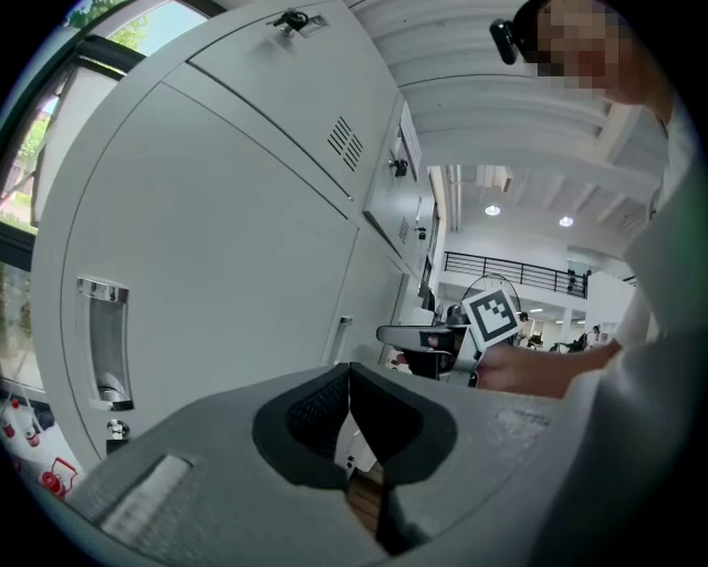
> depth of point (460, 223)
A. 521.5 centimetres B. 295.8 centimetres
A
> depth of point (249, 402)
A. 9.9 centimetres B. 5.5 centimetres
B
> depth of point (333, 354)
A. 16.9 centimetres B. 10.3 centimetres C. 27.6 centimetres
C
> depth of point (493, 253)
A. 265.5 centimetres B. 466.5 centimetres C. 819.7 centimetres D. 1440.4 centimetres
B
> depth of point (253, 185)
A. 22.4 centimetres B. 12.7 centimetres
B
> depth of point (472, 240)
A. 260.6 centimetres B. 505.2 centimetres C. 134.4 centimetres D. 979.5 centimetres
B
